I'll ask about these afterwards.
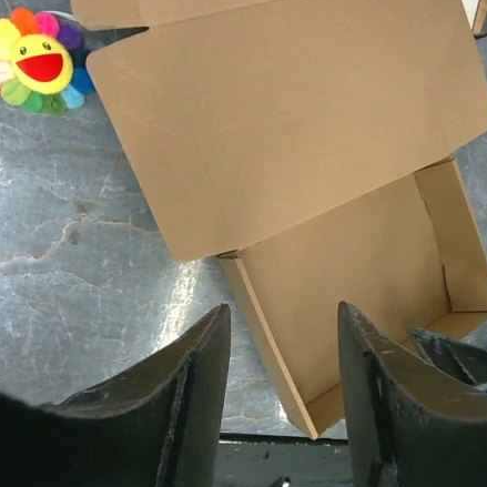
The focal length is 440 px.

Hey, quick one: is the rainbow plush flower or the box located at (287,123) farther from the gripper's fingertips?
rainbow plush flower
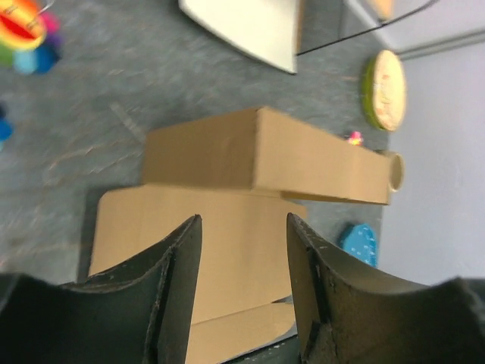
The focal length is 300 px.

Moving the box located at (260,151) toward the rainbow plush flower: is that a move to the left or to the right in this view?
left
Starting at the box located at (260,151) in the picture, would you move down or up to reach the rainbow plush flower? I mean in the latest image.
up
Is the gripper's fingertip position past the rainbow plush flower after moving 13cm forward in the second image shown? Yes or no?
No.
